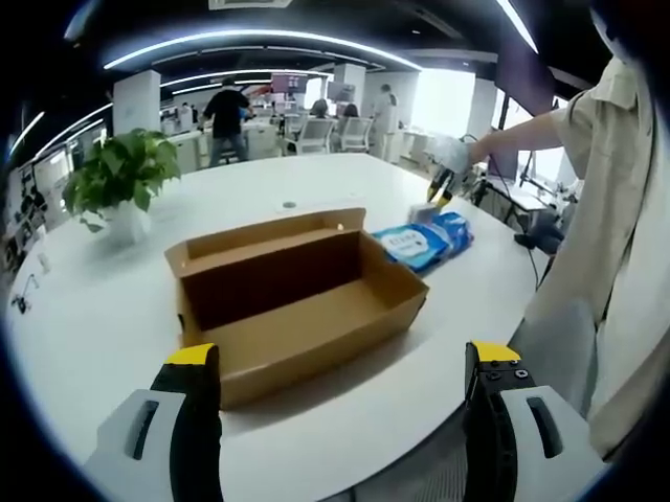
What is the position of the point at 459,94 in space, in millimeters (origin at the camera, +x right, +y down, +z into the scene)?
(2630, -3509, 3591)

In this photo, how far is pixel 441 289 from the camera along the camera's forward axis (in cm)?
39.0

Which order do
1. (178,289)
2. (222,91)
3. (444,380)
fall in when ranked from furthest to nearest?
1. (222,91)
2. (444,380)
3. (178,289)

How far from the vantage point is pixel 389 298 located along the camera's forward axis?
0.34 metres

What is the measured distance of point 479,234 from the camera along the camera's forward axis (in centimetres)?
59.4

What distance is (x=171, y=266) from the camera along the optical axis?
0.22 meters

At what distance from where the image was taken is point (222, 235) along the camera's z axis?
382mm

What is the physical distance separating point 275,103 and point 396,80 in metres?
3.84

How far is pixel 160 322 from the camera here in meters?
0.25

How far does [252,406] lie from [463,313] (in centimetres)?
36.1

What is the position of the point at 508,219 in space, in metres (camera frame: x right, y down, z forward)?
(1.558, -0.283, 1.650)

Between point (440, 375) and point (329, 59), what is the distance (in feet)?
22.18

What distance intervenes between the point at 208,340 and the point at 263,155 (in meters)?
3.12

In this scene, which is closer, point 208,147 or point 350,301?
point 350,301

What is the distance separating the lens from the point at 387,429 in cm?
18.9

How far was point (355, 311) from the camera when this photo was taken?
334 mm

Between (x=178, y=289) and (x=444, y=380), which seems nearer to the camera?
(x=178, y=289)

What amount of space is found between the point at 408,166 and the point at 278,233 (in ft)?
14.80

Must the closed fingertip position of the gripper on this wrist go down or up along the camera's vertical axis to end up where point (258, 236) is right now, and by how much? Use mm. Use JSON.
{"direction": "up", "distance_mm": 75}

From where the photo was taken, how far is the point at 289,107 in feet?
9.49

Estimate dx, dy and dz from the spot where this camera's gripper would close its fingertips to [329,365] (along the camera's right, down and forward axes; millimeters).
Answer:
(-14, 87, 110)

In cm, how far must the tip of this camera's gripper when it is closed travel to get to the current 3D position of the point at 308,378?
15.3

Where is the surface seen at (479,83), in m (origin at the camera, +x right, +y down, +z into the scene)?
(2.989, -3.629, 3.083)

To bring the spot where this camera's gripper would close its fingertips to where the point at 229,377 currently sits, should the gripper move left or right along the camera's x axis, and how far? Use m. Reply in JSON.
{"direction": "left", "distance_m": 0.098}

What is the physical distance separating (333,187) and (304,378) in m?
0.63

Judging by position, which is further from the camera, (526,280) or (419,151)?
(419,151)

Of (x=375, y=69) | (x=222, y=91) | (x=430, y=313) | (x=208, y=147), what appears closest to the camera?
(x=430, y=313)
